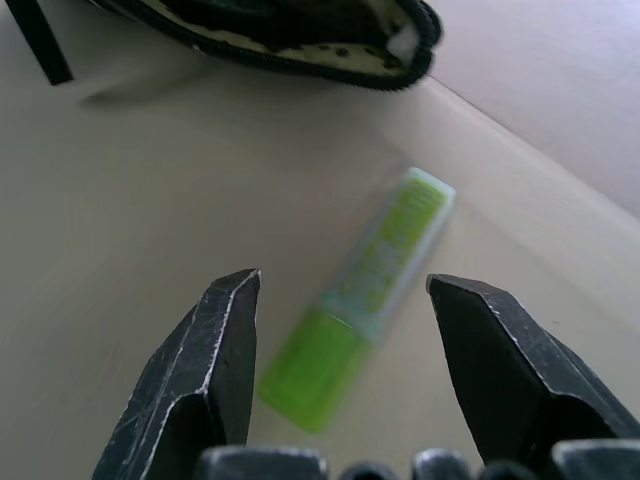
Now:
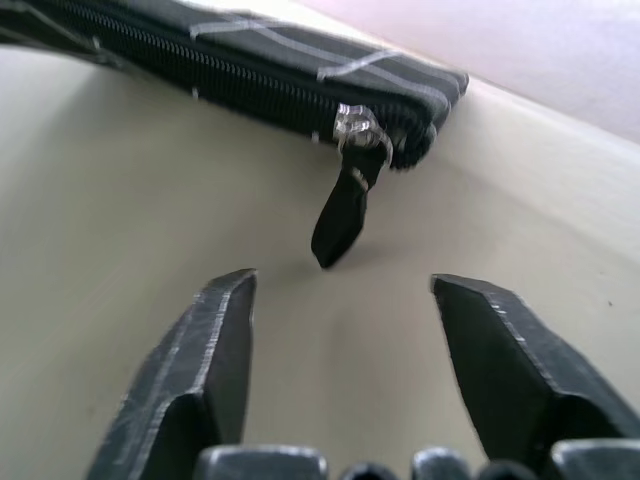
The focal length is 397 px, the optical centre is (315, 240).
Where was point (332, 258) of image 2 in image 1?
moved
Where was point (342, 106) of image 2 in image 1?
moved
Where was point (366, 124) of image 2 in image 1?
moved
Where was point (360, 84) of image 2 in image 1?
moved
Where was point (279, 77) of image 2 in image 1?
moved
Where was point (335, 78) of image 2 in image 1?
moved
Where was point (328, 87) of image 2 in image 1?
moved
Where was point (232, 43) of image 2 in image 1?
moved
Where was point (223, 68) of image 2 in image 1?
moved
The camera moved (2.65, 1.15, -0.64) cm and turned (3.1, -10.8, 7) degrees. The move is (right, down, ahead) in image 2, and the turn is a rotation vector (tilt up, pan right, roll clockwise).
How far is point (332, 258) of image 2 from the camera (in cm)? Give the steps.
In image 1: it moved, so can't triangulate
Depth ≈ 13.0 cm
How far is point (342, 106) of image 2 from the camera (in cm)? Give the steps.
In image 1: it moved, so can't triangulate
Depth ≈ 10.2 cm
